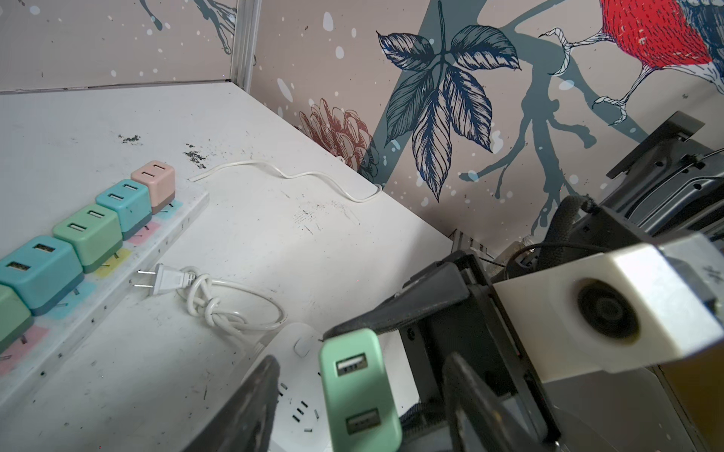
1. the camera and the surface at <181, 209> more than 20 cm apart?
yes
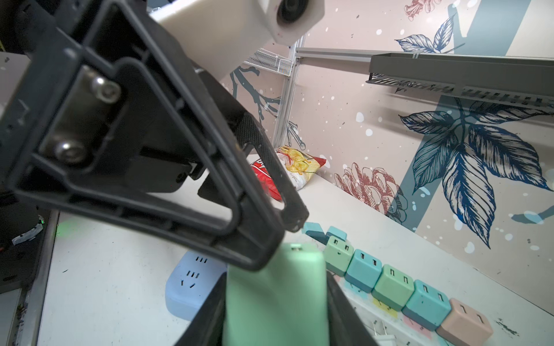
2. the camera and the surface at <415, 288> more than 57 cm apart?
no
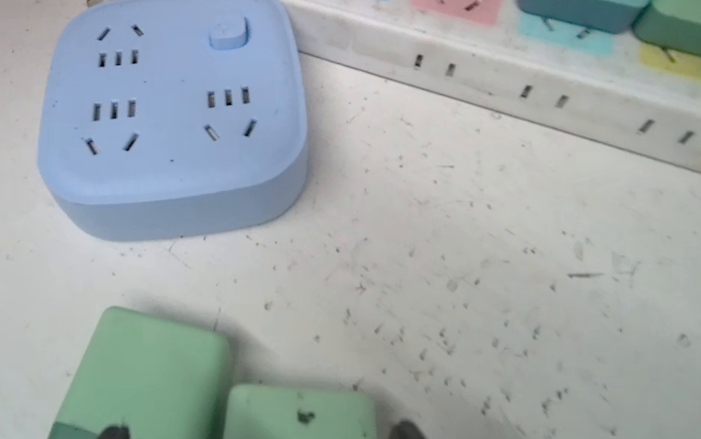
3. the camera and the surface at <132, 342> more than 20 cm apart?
no
